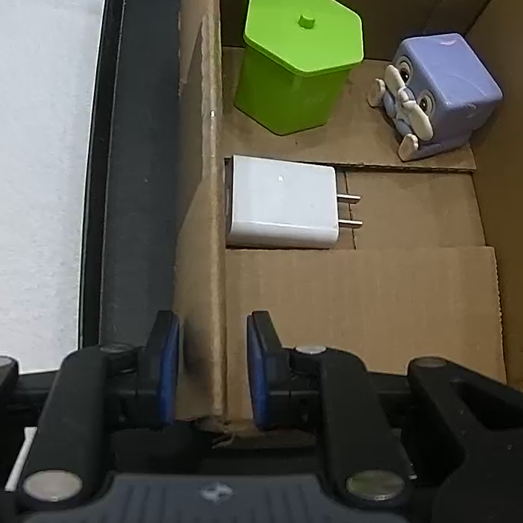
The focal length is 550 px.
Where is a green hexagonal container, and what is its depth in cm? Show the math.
Pixel: (304, 41)
Edge pixels: (244, 53), (351, 68)
Apparent span = √((351 - 244)² + (68 - 53)²) = 108 px
Actual span ≈ 4.7 cm
Distance = focal length × actual span / apparent span = 550 × 4.7 / 108 = 23.9 cm
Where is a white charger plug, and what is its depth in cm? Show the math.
Pixel: (279, 202)
Edge pixels: (293, 246), (296, 162)
Apparent span = √((296 - 293)² + (246 - 162)²) = 84 px
Actual span ≈ 3.7 cm
Distance = focal length × actual span / apparent span = 550 × 3.7 / 84 = 24.2 cm
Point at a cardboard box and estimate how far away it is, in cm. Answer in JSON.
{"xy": [493, 255], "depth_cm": 24.5}
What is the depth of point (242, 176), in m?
0.236
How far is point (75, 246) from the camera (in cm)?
24.7
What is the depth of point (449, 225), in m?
0.260
